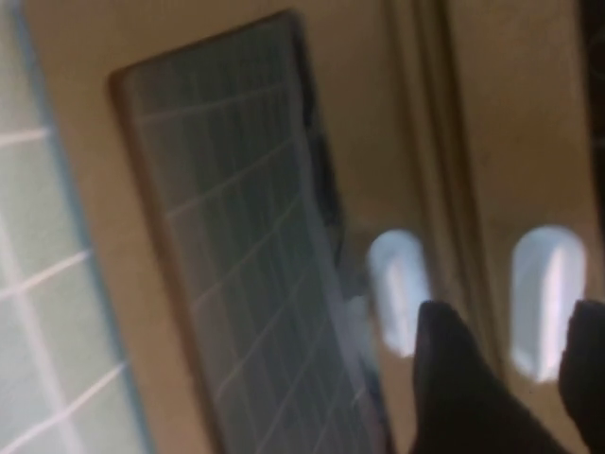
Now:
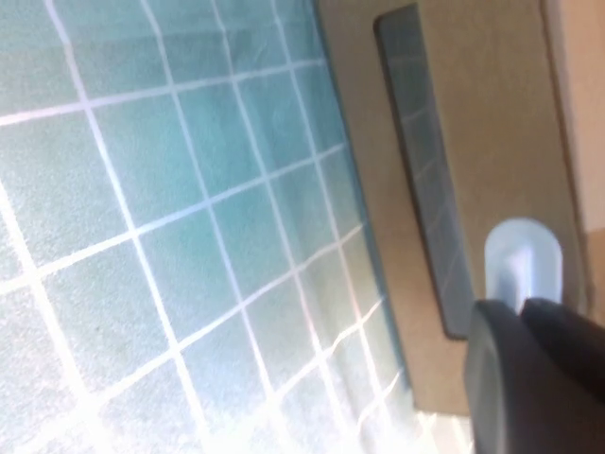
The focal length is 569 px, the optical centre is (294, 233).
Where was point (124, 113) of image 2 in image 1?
out of view
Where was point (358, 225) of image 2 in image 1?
[114, 367]
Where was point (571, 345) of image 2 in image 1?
on the gripper
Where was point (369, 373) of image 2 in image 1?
out of view
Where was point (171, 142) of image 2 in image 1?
out of view
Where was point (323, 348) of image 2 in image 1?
out of view
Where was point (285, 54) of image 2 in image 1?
out of view
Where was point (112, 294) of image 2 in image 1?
out of view
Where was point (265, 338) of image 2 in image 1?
out of view
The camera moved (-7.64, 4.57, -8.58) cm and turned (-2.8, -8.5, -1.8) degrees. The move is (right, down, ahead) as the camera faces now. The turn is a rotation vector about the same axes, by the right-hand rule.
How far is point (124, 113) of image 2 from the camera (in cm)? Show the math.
In image 1: out of view, so can't triangulate
Estimated depth ≈ 21.4 cm
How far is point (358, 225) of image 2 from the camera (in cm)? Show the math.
In image 1: (114, 367)
Lens distortion: small
Without the rotation = (114, 367) rotated by (2.8, 8.5, 1.8) degrees = (201, 330)
Parallax in x = 201 - 358 = -157 px
Pixels from centre = 201 - 294 = -93 px
Depth = (focal length · move right - pixels from centre · move ahead) / parallax = (569 · (-7.64) - (-93) · (-8.58)) / (-157) = (-4347.16 - 797.94) / (-157) = -5145.1 / (-157) = 32.8 cm
